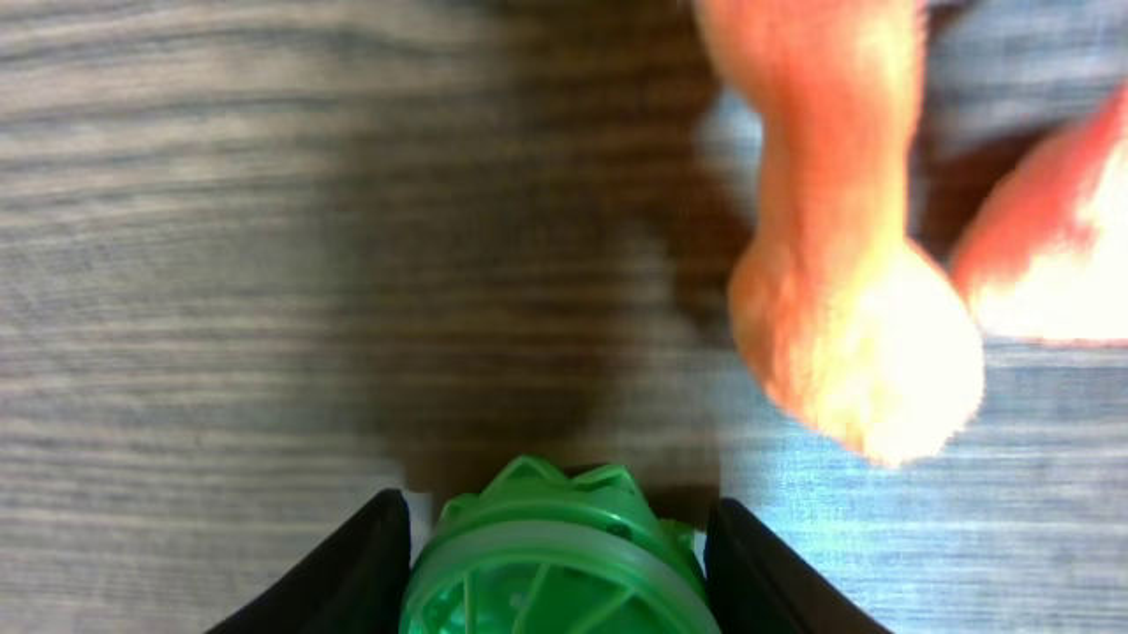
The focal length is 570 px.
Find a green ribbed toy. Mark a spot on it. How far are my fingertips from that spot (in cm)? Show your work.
Where the fingertips would meet: pixel (561, 521), depth ~ 9.5 cm
Green ribbed toy: pixel (554, 557), depth ~ 7.4 cm
Forward = object depth - fingertip depth = 7.4 - 9.5 = -2.1 cm
Right of the fingertips ~ -0.1 cm
Down from the fingertips ~ -0.3 cm
Distance = sqrt(forward**2 + right**2 + down**2) = sqrt((-2.1)**2 + (-0.1)**2 + (-0.3)**2) = 2.1 cm
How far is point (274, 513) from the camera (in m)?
0.110
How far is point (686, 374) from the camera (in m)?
0.093
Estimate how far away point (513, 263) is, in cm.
9.0
